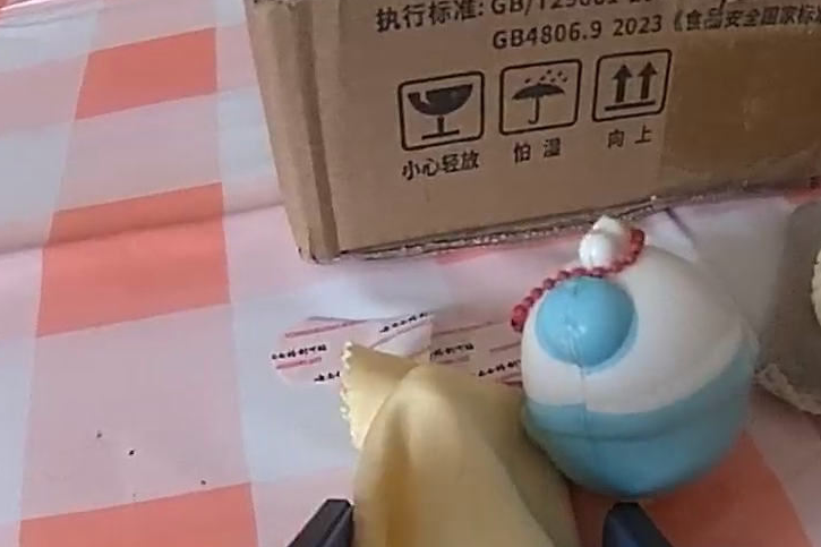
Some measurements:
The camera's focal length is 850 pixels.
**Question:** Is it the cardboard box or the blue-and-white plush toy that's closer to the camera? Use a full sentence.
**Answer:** Checking the cardboard box against the blue-and-white plush toy, the one with less depth is the blue-and-white plush toy.

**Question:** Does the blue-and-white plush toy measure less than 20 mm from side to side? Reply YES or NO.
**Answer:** NO

